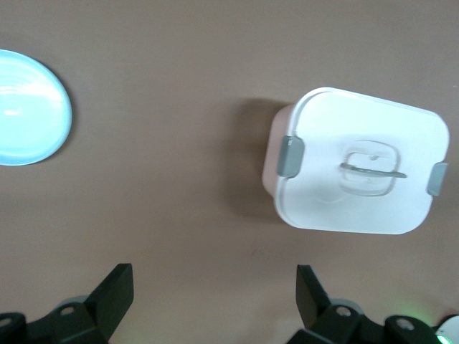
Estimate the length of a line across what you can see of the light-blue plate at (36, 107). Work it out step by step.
Actual size ≈ 16.7 cm
Edges: (35, 61), (35, 162)
Size in the image = 162 - 61 = 101 px
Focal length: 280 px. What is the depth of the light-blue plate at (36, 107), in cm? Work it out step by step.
Depth = focal length × actual size / size in the image = 280 × 16.7 / 101 = 46.3 cm
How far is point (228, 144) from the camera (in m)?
0.568
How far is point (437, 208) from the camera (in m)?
0.743
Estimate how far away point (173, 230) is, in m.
0.577
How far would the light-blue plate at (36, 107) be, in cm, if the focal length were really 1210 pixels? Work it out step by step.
Depth = focal length × actual size / size in the image = 1210 × 16.7 / 101 = 200.1 cm
